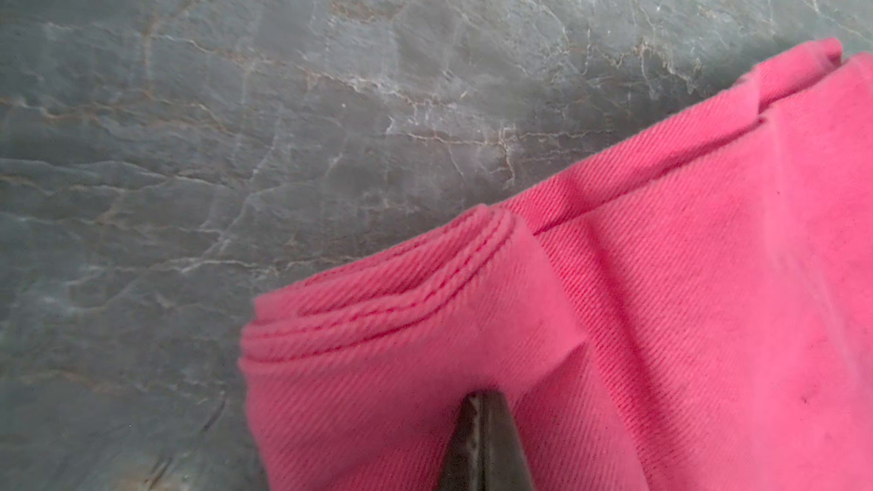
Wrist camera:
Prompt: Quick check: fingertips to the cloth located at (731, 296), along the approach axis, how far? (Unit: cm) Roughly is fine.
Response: 4 centimetres

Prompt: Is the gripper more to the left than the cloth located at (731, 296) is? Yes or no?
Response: yes

